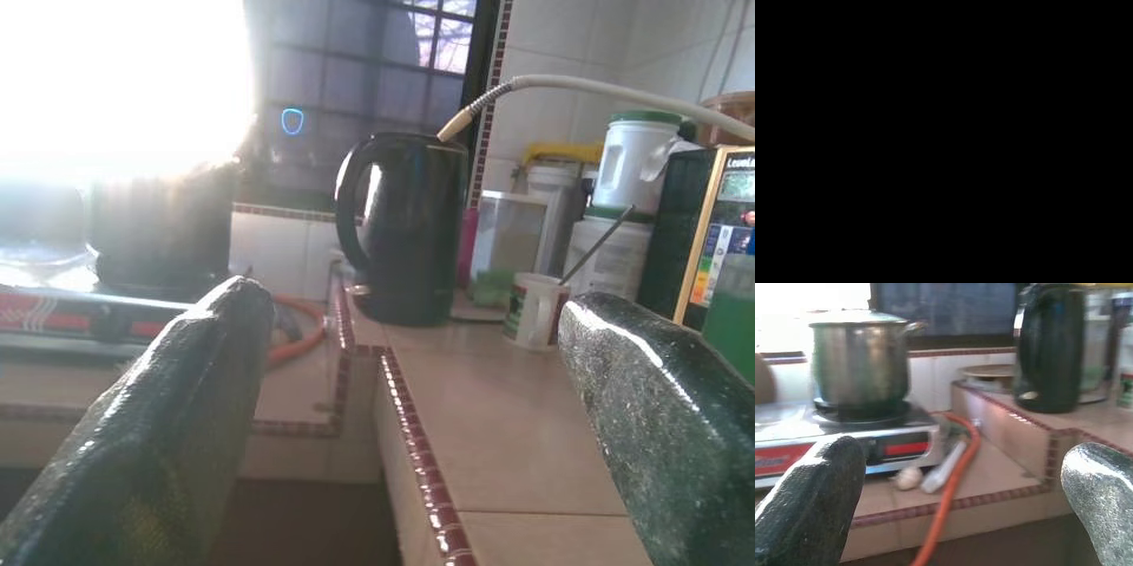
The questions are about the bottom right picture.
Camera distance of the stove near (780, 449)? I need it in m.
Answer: Around 0.552 m
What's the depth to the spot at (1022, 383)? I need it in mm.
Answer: Around 673 mm
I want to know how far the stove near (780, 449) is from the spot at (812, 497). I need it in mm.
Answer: Around 547 mm
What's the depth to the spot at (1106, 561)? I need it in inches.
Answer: Around 3.1 in
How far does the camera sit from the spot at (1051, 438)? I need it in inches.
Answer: Around 22.5 in
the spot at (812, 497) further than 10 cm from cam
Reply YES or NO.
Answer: NO
